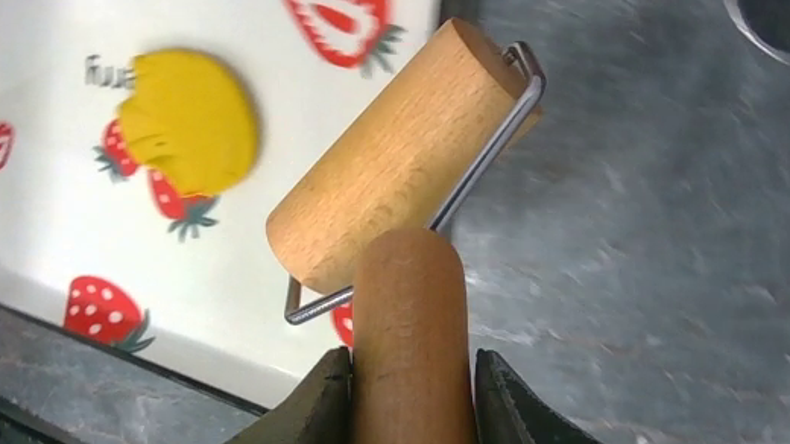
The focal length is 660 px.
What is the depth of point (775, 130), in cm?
22.9
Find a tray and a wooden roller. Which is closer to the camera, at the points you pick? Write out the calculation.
Tray: at (129, 263), depth ≈ 39.3 cm
Wooden roller: at (376, 187), depth ≈ 19.4 cm
Comparison: 19.4 < 39.3
Closer: wooden roller
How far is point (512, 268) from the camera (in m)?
0.284
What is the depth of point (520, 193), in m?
0.276
